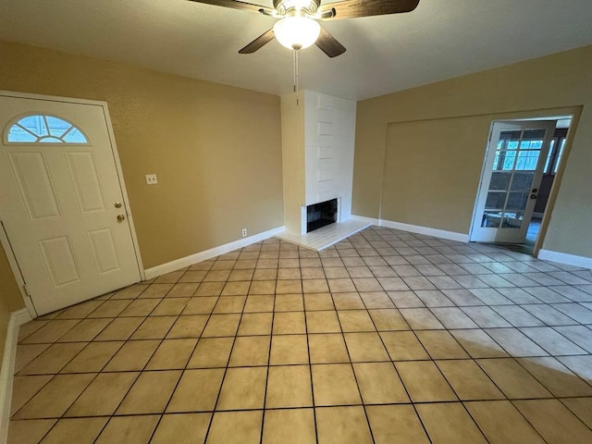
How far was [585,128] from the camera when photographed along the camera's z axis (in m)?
2.60

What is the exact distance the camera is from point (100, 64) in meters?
2.22

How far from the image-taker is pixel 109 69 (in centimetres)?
227

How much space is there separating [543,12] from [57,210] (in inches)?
180

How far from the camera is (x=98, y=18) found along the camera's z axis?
65.1 inches

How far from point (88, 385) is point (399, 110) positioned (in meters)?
5.07

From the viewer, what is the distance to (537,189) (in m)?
3.33

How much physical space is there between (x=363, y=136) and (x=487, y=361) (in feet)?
13.0

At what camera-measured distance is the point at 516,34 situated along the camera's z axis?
2143 mm

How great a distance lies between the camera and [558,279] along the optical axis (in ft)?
8.55

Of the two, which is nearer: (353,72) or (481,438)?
(481,438)

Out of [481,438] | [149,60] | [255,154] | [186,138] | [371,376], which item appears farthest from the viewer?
[255,154]

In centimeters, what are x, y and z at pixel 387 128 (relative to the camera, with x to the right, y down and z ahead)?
(170, -176, 422)

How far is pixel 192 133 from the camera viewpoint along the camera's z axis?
2932mm

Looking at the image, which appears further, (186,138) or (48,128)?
(186,138)

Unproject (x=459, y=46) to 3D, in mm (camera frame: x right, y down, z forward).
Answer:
(1685, -1809, 2328)

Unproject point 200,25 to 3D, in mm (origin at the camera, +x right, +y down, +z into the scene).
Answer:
(-760, -1560, 1790)

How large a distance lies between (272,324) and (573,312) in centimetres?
280

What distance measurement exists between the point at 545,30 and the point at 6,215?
511 centimetres

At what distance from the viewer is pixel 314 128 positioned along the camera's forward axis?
377 centimetres

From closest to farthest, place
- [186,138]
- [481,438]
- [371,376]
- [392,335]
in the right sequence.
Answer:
[481,438] → [371,376] → [392,335] → [186,138]

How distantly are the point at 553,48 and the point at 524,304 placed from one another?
2.79 meters
